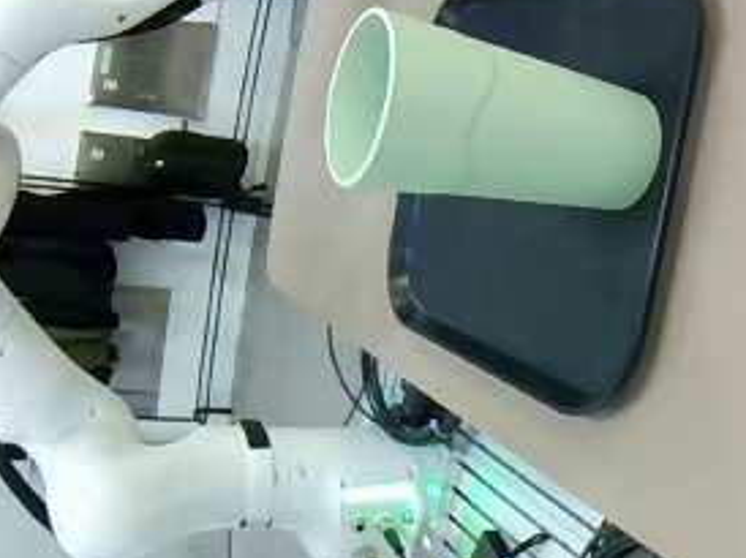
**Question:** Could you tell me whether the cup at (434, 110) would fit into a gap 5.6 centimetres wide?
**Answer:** No.

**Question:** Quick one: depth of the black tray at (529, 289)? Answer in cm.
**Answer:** Looks like 61.9 centimetres.

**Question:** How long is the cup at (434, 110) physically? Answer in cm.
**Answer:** Looks like 17.1 centimetres.

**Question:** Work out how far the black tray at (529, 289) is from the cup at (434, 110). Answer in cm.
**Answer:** Roughly 20.4 centimetres.

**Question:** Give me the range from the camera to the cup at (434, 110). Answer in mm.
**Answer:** Roughly 430 millimetres from the viewpoint.

